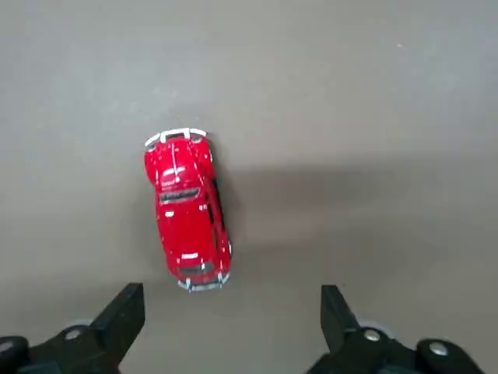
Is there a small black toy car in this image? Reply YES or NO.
NO.
Give the pixel coordinates of a red toy car.
(x=187, y=209)
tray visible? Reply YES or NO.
NO.
